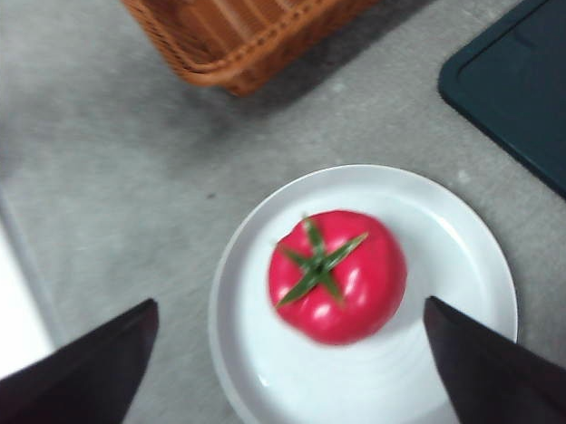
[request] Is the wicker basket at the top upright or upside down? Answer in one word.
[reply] Upright
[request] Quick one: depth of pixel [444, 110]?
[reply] 30.5 centimetres
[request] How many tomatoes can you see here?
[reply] There is one tomato.
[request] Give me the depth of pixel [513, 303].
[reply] 23.3 centimetres
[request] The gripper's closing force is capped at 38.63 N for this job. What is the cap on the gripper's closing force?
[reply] The closing force is capped at 38.63 N.
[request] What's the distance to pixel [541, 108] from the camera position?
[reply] 28.3 centimetres
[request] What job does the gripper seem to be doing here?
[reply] It seems to be picking up a tomato from a white plate or placing it there.
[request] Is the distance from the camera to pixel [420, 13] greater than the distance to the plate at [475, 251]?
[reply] yes
